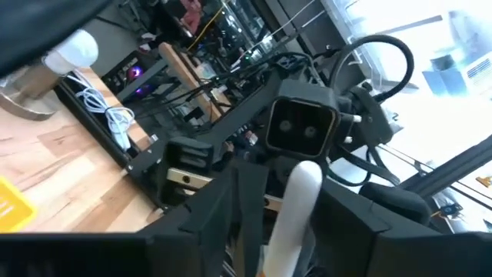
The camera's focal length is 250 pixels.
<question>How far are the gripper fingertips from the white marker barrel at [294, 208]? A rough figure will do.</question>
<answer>The fingertips are 3 centimetres from the white marker barrel at [294, 208].</answer>
